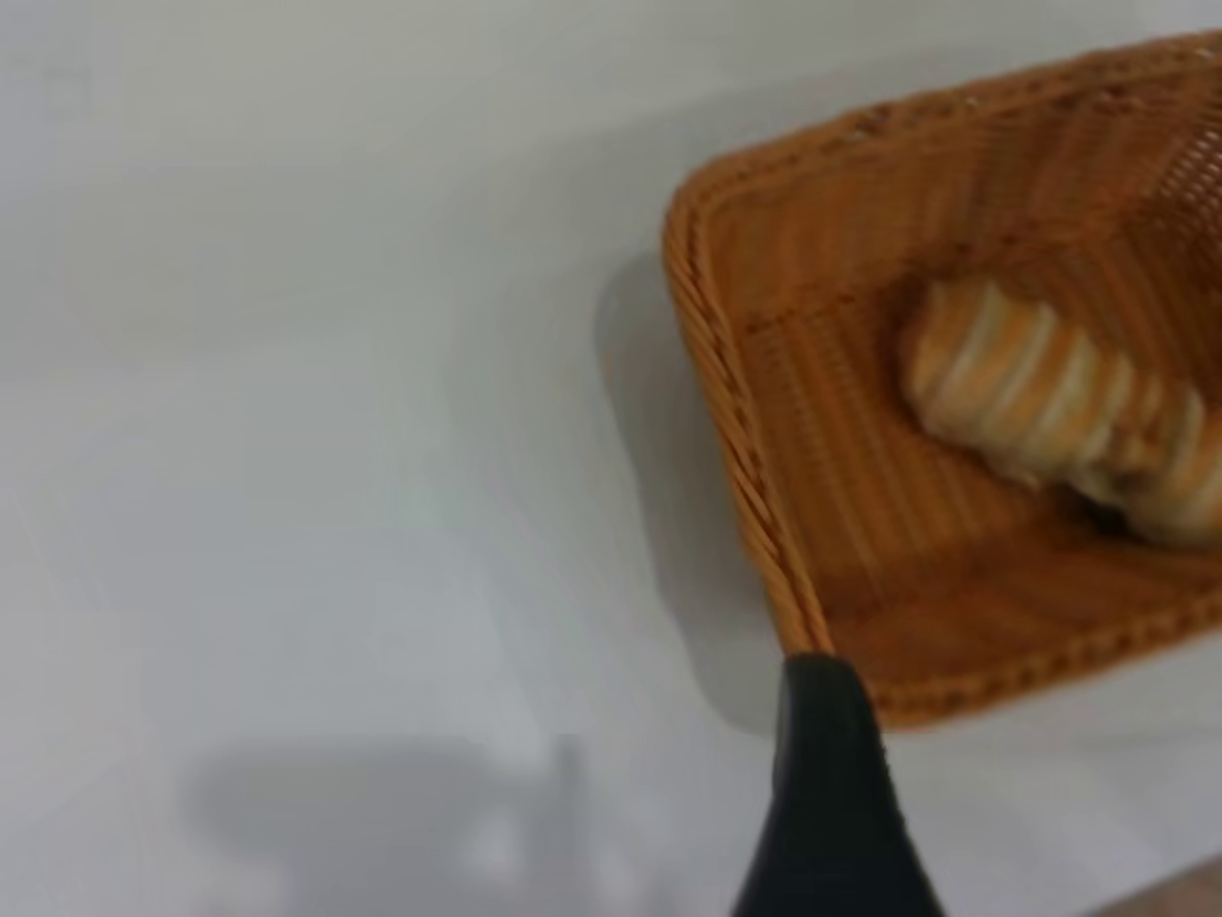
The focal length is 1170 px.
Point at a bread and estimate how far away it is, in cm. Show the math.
Pixel: (1049, 402)
Endpoints: (1034, 487), (1114, 344)
Size in the image = √((1114 - 1034)² + (487 - 344)²) = 164 px
Physical size ≈ 6.1 cm
Depth = focal length · physical size / size in the image = 1170 · 6.1 / 164 = 43.5 cm
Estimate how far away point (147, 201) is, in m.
0.45
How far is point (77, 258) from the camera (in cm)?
43.7
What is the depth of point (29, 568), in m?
0.41
